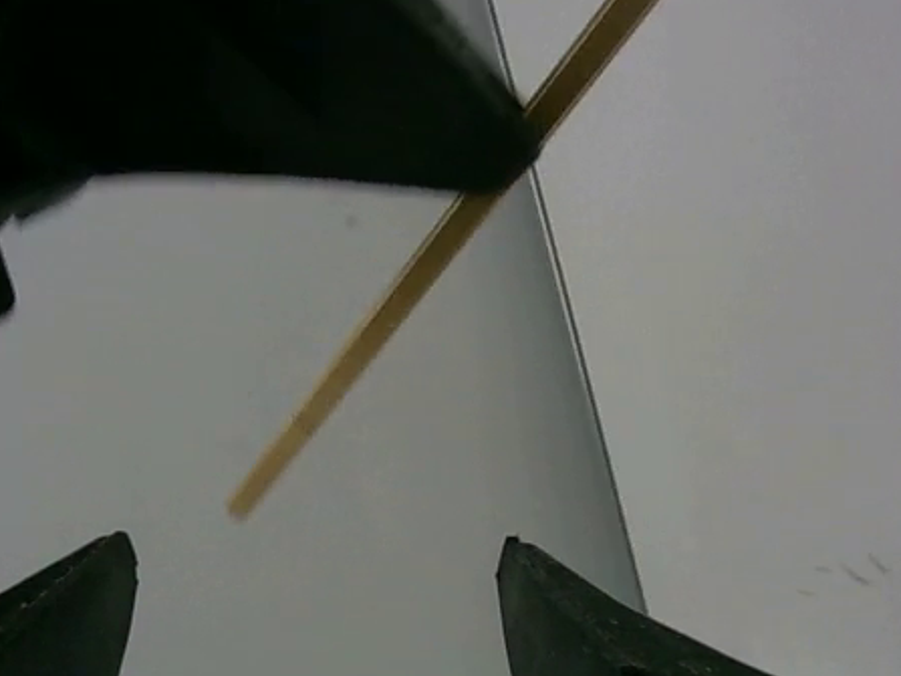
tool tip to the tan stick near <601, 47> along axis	4 cm
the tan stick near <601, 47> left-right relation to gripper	right
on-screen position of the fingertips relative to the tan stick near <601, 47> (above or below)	below
